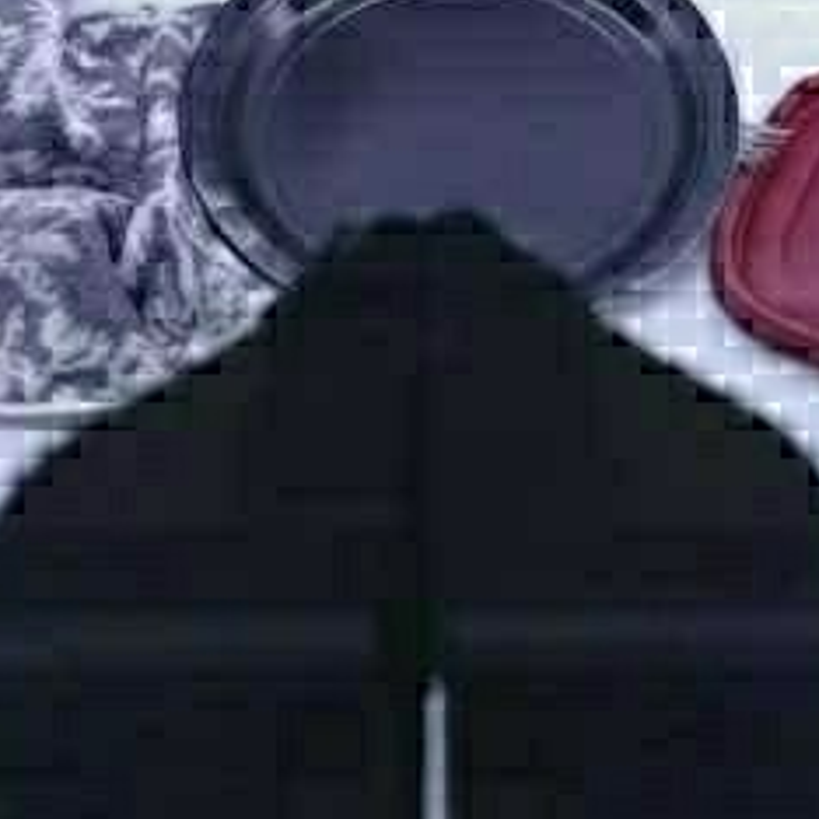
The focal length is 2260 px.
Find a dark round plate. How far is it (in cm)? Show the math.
Pixel: (460, 85)
Opposite edges: (183, 92), (736, 98)
Size in pixels = sqrt((736 - 183)^2 + (98 - 92)^2) = 553 px
True size ≈ 21.3 cm
Depth = focal length * true size / size in pixels = 2260 * 21.3 / 553 = 87.0 cm
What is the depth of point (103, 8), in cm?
91.1
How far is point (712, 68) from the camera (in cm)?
87.7
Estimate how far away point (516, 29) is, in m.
0.90
